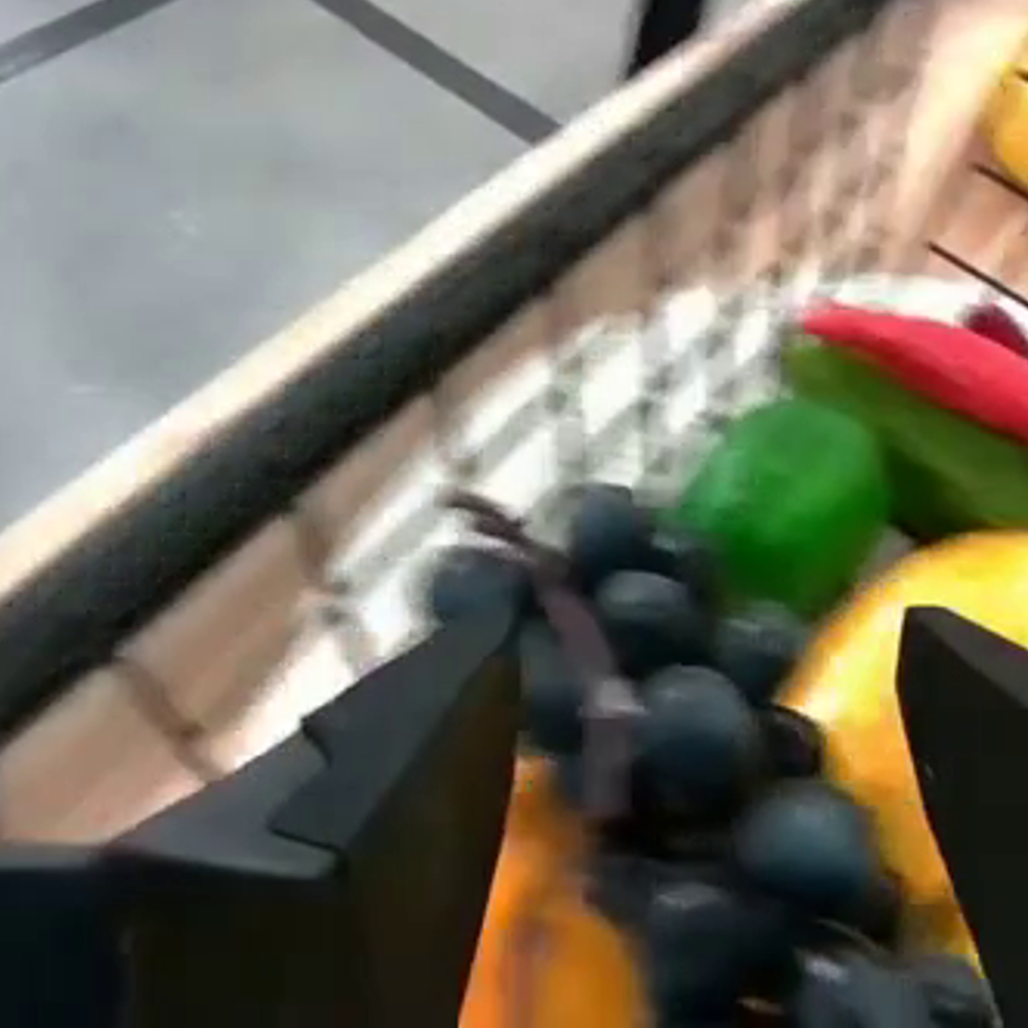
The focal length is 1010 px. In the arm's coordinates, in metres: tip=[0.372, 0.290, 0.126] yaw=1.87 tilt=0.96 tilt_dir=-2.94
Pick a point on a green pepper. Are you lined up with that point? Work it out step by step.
Green pepper: pixel (778, 503)
Going straight down, the gripper lands at: (670, 777)
Offset right in the picture ≈ 0.033 m
Offset up in the picture ≈ 0.078 m
Picture right, in the arm's axes = (cos(yaw), sin(yaw)) = (cos(1.87), sin(1.87)) = (-0.295, 0.956)
Picture up, in the arm's axes = (-sin(yaw), cos(yaw)) = (-0.956, -0.295)
Move = offset right × picture right + offset up × picture up = 0.033 × (-0.295, 0.956) + 0.078 × (-0.956, -0.295) = (-0.084, 0.009) m
New position = tip + move = (0.372, 0.290) + (-0.084, 0.009) = (0.288, 0.299) m
Length of the move = √((-0.084)² + 0.009²) = 0.084 m
Lined up (within 0.02 m)? 0.084 ≥ 0.02, so no
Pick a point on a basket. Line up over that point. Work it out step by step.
Basket: pixel (531, 360)
Going straight down, the gripper lands at: (670, 777)
Offset right in the picture ≈ -0.025 m
Offset up in the picture ≈ 0.150 m
Picture right, in the arm's axes = (cos(yaw), sin(yaw)) = (cos(1.87), sin(1.87)) = (-0.295, 0.956)
Picture up, in the arm's axes = (-sin(yaw), cos(yaw)) = (-0.956, -0.295)
Move = offset right × picture right + offset up × picture up = -0.025 × (-0.295, 0.956) + 0.150 × (-0.956, -0.295) = (-0.136, -0.068) m
New position = tip + move = (0.372, 0.290) + (-0.136, -0.068) = (0.236, 0.222) m
Length of the move = √((-0.136)² + (-0.068)²) = 0.152 m
Lined up to begin with (within 0.02 m)? 0.152 ≥ 0.02, so no
